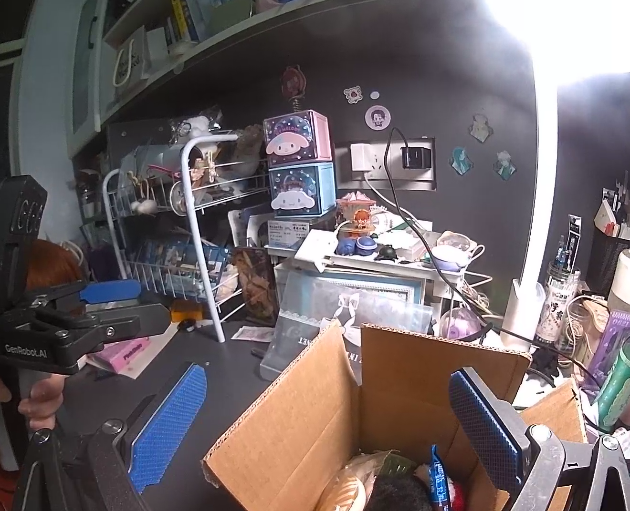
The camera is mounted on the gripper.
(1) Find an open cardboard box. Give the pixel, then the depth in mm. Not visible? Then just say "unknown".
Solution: (402, 388), 216 millimetres
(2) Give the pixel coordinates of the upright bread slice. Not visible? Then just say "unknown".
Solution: unknown
